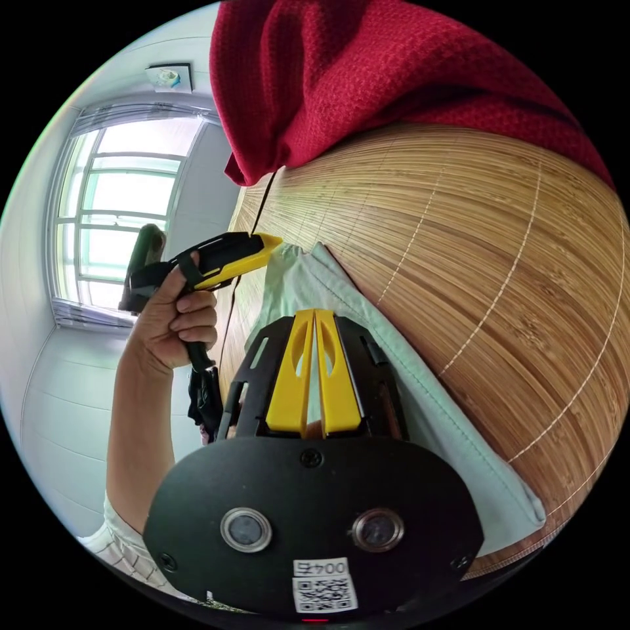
Operator: In this image, is the spot at 379,443 over 90 mm away from the camera?
a) No
b) Yes
Robot: a) No
Operator: In this image, is the spot at 182,304 over 210 mm away from the camera?
a) Yes
b) No
Robot: b) No
Operator: In this image, is the spot at 283,445 over 20 mm away from the camera?
a) Yes
b) No
Robot: a) Yes
Operator: In this image, is the spot at 191,323 over 400 mm away from the camera?
a) No
b) Yes
Robot: a) No
Operator: In this image, is the spot at 188,317 over 400 mm away from the camera?
a) No
b) Yes
Robot: a) No
Operator: In this image, is the spot at 356,441 over 20 mm away from the camera?
a) Yes
b) No
Robot: a) Yes
Operator: From the spot at 356,441, how far is the spot at 194,298?
a) 663 mm
b) 424 mm
c) 173 mm
d) 271 mm
Robot: c) 173 mm
